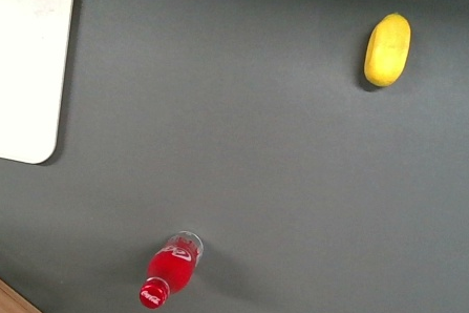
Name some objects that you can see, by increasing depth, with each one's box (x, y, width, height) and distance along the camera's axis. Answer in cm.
- red soda bottle: [140, 231, 64, 78]; 46.5 cm
- yellow oblong object: [364, 14, 47, 73]; 50.0 cm

